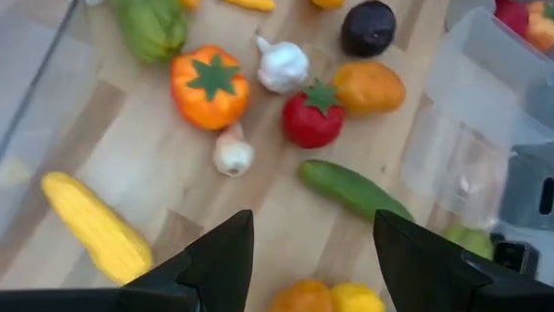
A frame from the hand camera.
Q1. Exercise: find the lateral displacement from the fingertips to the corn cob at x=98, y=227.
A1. About 171 mm left, I think.

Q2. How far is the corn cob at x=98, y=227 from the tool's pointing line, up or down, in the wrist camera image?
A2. About 81 mm down.

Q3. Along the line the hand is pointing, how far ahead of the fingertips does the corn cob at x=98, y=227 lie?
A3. 138 mm ahead.

